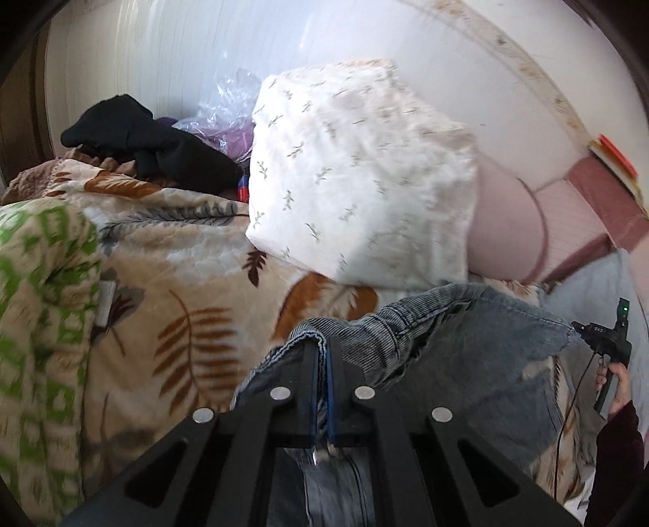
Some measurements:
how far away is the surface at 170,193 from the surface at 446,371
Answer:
38.6 cm
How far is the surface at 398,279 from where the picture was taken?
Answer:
36.4 cm
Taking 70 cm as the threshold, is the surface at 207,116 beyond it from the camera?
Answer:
No
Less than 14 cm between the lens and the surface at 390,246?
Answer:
No
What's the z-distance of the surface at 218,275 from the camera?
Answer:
30.1 cm
